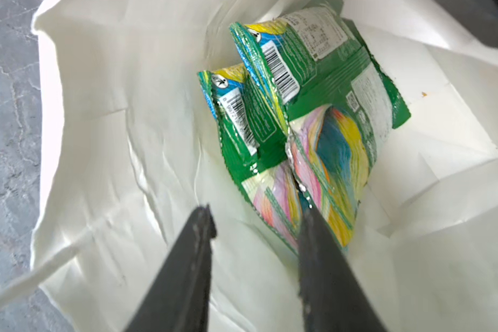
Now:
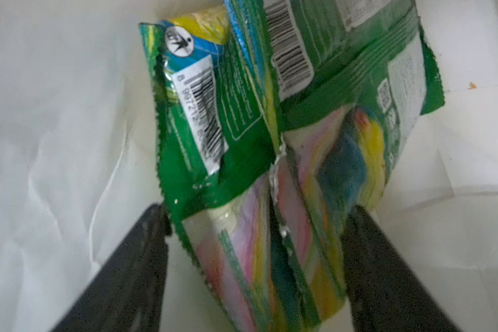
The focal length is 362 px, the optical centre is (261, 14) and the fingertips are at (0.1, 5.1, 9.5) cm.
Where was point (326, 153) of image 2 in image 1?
[318, 134]
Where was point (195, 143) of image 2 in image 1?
[240, 136]
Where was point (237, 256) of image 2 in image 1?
[279, 203]
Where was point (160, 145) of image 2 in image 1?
[221, 142]
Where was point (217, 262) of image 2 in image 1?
[267, 208]
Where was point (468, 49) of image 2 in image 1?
[413, 71]
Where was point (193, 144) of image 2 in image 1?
[239, 137]
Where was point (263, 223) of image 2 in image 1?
[289, 182]
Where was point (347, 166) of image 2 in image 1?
[335, 143]
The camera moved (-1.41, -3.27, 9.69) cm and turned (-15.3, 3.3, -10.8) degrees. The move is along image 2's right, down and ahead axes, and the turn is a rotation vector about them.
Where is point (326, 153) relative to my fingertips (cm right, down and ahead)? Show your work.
In image 1: (318, 134)
Lens distortion: small
Without the rotation = (318, 134) rotated by (15.3, -3.3, 10.8) degrees = (281, 39)
Shift in y = 39 − 153 = -114 px
Pixels from centre = 39 − 14 = 25 px
Depth = (focal length × move down − pixels from centre × move ahead) / shift = (362 × (-3.27) − 25 × 9.69) / (-114) = (-1183.74 − 242.25) / (-114) = -1425.99 / (-114) = 12.5 cm
Right of the camera ≈ 2.2 cm
Down from the camera ≈ 4.5 cm
Offset = (right, down, depth) − fingertips = (2.2, 4.5, 12.5) − (0.1, 5.1, 9.5) = (2.1, -0.6, 3.0) cm
Between the fingers? no
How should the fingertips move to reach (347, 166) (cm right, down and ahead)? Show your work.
In image 1: (335, 143)
Lens distortion: small
Without the rotation = (335, 143) rotated by (15.3, -3.3, 10.8) degrees = (295, 50)
Shift in y = 50 − 166 = -116 px
Pixels from centre = 50 − 14 = 36 px
Depth = (focal length × move down − pixels from centre × move ahead) / shift = (362 × (-3.27) − 36 × 9.69) / (-116) = (-1183.74 − 348.84) / (-116) = -1532.58 / (-116) = 13.2 cm
Right of the camera ≈ 3.1 cm
Down from the camera ≈ 5.2 cm
Offset = (right, down, depth) − fingertips = (3.1, 5.2, 13.2) − (0.1, 5.1, 9.5) = (3.0, 0.1, 3.7) cm
Between the fingers? no
